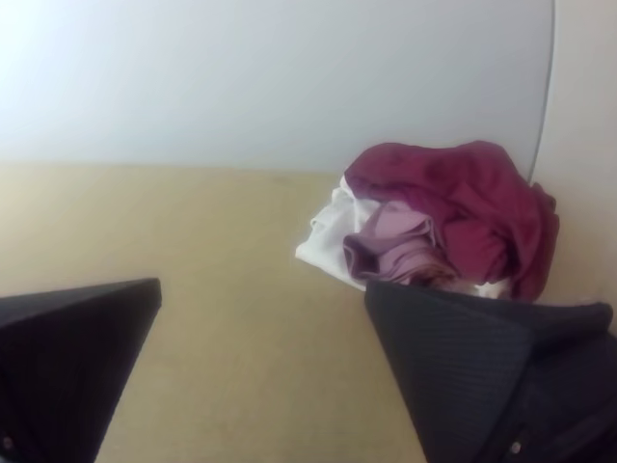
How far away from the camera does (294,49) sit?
1.875ft

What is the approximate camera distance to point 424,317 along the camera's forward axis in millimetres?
80

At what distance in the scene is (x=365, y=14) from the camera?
1.740ft

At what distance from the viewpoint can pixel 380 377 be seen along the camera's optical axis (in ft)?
0.802

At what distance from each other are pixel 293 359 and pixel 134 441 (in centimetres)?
14.1

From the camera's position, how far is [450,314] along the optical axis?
69 mm

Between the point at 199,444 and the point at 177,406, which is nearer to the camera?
the point at 199,444

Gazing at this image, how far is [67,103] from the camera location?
2.018ft

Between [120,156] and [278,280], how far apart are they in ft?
1.942

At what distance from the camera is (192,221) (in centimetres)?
42.0

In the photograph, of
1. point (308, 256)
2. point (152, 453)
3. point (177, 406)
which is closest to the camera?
point (152, 453)

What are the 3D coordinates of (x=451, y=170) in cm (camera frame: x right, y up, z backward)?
(13.5, 5.4, -28.6)

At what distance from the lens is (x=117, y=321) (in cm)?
7.4

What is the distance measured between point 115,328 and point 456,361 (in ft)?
0.275

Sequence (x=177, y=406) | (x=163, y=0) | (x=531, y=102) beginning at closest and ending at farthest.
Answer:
(x=177, y=406) → (x=163, y=0) → (x=531, y=102)

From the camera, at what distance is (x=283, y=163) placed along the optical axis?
0.698 metres

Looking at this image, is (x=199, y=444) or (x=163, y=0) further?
(x=163, y=0)

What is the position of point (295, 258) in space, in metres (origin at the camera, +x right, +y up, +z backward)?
(-0.014, -0.031, -0.369)

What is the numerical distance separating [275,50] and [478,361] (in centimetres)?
64.4

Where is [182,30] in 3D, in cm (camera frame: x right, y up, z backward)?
(-24.5, 40.6, -54.4)

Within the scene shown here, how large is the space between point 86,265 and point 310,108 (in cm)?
50.2

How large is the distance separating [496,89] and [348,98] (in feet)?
1.122

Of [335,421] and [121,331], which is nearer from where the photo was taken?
[121,331]
